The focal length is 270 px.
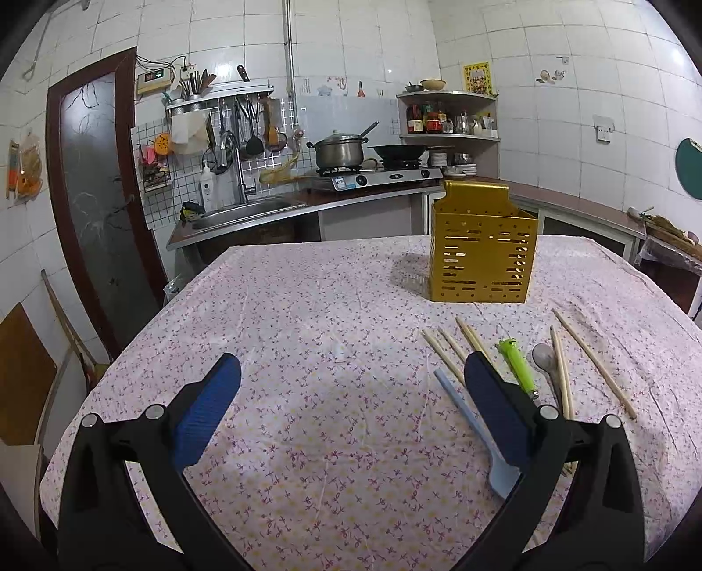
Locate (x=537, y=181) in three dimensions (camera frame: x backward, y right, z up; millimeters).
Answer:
(-1471, 1306, 691)

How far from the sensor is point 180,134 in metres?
0.971

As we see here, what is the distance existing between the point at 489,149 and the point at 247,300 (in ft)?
6.771

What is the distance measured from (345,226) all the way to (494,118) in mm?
1480

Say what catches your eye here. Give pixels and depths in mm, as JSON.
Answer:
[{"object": "floral-clothed tabletop", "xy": [307, 308], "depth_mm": 389}]

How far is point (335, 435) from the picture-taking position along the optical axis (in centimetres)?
20.6

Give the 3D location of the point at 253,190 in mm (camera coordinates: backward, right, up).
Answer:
(-1309, -507, 471)

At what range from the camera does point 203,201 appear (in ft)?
4.134

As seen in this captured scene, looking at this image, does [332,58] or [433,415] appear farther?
[332,58]

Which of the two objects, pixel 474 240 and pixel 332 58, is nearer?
pixel 474 240

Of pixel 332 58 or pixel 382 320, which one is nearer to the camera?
pixel 382 320

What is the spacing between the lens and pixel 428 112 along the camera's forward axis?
5.394ft

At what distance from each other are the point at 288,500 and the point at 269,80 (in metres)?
1.754

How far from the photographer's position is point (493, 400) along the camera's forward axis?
0.079 m

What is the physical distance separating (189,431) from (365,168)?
173.7cm

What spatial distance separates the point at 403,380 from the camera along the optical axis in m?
0.261

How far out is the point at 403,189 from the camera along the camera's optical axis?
4.180ft

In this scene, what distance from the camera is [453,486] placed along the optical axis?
151mm
